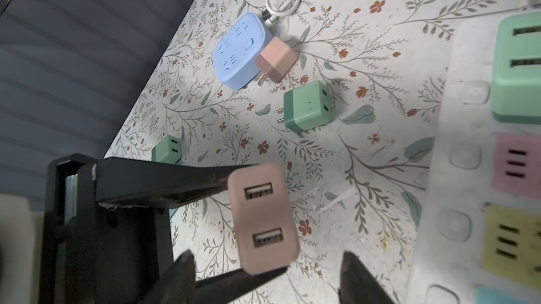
Of the green plug at (x=307, y=102) and the white power strip at (x=513, y=289), how many sit further right in the photo than the white power strip at (x=513, y=289): one or none? Answer: none
If you push the white power strip at (x=513, y=289) sideways from its left side, as seen from the camera, does it move away from the gripper or toward the gripper? Answer: away from the gripper
If the teal socket block at (x=531, y=46) drifted to the left in the image and the green plug at (x=307, y=102) didn't move, would the two get closer horizontally? Answer: yes
Would it be accurate to say the green plug at (x=307, y=102) is farther from the camera than the teal socket block at (x=531, y=46)? Answer: yes
